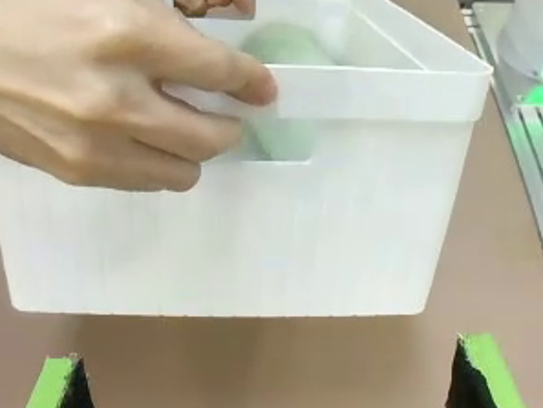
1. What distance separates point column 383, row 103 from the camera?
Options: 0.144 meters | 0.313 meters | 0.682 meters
0.313 meters
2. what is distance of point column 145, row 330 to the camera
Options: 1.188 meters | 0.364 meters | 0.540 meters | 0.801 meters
0.540 meters
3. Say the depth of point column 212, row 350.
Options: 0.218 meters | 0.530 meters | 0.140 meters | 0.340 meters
0.530 meters
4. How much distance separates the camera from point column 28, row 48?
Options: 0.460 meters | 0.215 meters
0.215 meters
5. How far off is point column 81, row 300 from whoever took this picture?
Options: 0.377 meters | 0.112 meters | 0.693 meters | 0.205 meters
0.377 meters
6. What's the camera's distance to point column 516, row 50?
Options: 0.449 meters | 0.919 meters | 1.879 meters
0.919 meters
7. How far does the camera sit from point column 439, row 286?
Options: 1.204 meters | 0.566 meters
0.566 meters
